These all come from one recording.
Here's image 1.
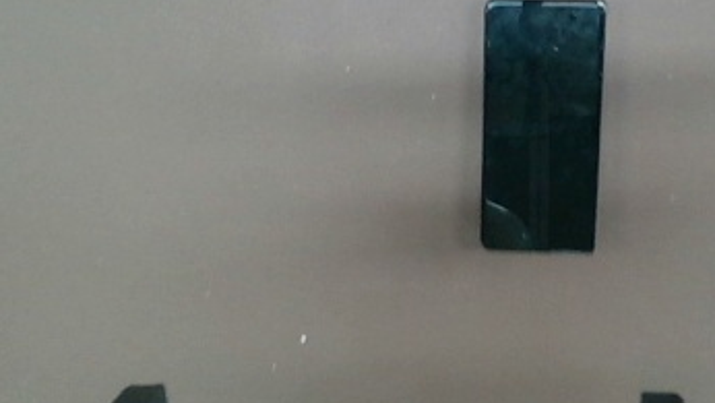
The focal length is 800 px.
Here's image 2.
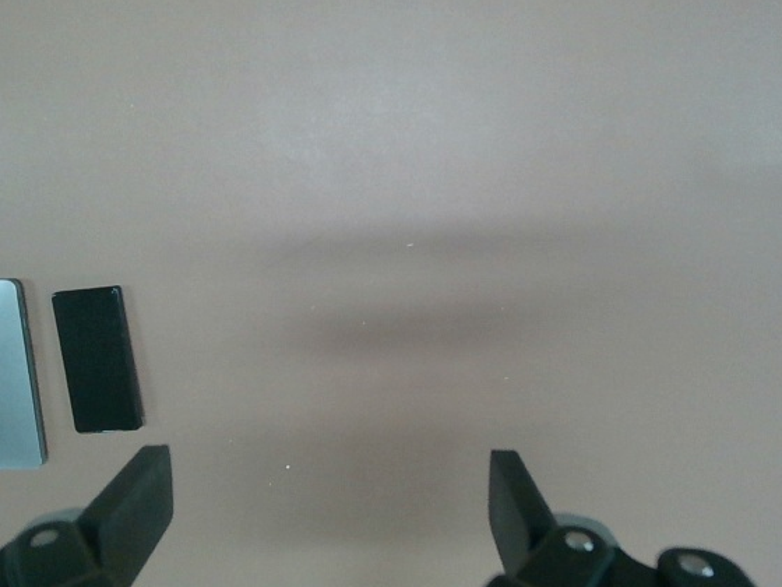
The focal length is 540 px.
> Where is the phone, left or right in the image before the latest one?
Right.
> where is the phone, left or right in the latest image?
Left.
